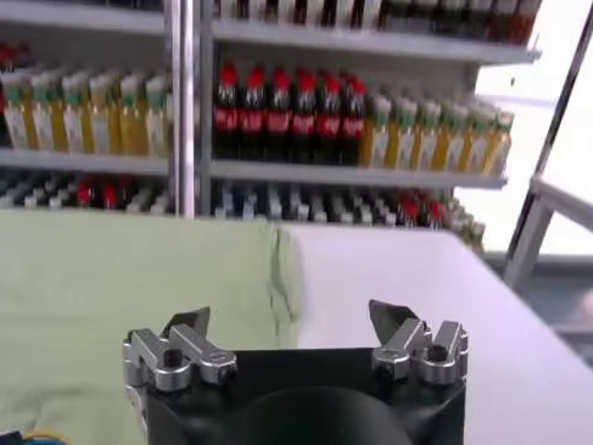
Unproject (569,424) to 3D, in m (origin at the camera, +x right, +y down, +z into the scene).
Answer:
(0.184, 0.136, 0.276)

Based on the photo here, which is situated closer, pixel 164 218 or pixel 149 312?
pixel 149 312

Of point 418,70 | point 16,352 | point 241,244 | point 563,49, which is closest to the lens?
point 16,352

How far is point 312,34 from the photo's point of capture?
82.5 centimetres

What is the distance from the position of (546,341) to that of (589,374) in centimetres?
3.7

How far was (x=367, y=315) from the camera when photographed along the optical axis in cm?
35.4

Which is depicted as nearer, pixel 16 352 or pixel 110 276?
pixel 16 352

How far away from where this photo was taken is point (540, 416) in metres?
0.279

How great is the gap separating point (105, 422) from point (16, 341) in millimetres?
110

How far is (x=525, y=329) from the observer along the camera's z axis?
0.356 metres

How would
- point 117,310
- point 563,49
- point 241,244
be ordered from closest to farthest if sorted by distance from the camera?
point 117,310 → point 241,244 → point 563,49

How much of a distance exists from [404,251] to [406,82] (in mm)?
787

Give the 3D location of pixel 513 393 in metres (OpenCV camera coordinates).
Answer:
(0.157, 0.123, 0.294)

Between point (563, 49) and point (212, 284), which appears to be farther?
point (563, 49)

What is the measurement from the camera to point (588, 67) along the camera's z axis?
174.1cm

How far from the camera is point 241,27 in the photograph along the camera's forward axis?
31.96 inches

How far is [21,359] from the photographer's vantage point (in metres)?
0.271

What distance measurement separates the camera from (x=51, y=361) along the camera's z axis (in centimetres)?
27.2

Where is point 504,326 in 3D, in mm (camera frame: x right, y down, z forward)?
(183, 91, 359)

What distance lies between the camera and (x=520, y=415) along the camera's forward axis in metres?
0.278

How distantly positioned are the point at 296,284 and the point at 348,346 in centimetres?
8.4

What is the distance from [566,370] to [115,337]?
351 mm

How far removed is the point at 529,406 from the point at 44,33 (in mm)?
1163
